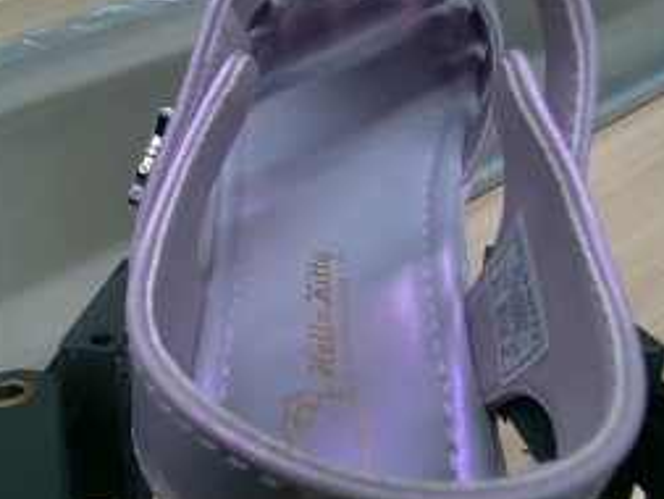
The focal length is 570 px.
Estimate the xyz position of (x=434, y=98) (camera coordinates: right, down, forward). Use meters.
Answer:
(0.025, -0.038, 0.146)

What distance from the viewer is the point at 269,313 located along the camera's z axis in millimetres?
100

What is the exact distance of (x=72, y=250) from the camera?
226mm

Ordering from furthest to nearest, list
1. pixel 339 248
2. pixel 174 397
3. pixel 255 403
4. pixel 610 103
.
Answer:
pixel 610 103 > pixel 339 248 > pixel 255 403 > pixel 174 397

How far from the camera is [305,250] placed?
0.113 meters

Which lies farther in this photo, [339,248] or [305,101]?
[305,101]

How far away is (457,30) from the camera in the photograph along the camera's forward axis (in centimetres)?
15.3

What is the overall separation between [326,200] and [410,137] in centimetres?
2.9

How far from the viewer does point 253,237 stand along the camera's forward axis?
0.383ft

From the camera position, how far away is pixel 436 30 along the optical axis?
15.4cm

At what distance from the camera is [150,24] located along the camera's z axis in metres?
0.353

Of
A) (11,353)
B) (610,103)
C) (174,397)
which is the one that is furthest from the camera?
(610,103)

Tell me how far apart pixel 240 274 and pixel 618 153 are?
21.4 cm

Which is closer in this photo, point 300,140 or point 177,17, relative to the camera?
point 300,140

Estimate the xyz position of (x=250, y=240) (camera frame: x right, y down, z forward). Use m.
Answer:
(-0.017, -0.002, 0.116)

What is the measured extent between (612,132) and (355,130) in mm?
180

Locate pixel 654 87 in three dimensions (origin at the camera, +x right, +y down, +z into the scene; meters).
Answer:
(0.151, -0.076, 0.281)

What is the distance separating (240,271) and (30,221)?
0.565 feet

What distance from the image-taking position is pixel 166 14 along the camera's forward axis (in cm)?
36.0

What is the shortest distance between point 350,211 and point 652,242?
0.514ft

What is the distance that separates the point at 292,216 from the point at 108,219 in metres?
0.145

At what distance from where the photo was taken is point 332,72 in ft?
0.496
